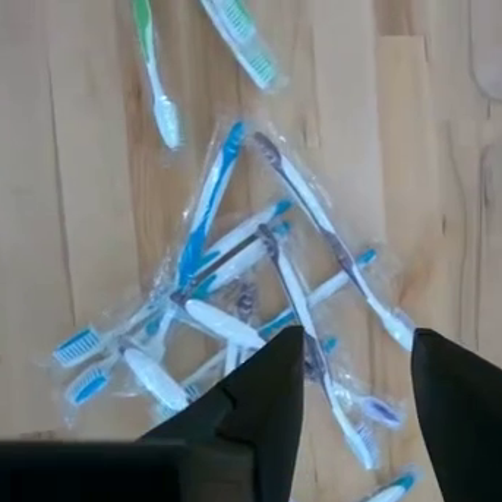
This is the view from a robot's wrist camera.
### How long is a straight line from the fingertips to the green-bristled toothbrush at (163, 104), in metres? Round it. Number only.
0.26

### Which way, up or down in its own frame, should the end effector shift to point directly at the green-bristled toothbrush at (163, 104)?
up

